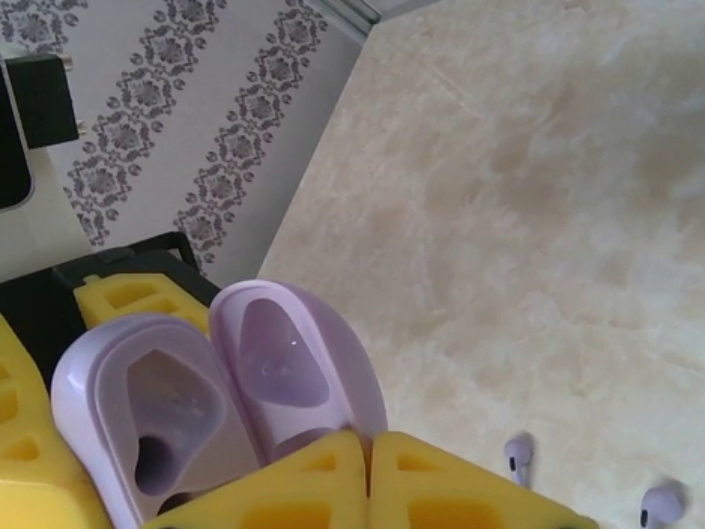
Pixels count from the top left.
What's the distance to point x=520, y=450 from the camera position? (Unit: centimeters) 34.2 cm.
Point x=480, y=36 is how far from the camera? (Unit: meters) 0.561 m.
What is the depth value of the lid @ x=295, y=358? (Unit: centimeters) 10.4 cm.
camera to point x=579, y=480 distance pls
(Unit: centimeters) 31.4 cm.
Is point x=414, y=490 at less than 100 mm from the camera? Yes.
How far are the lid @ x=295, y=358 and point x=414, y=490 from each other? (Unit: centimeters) 3.8 cm.
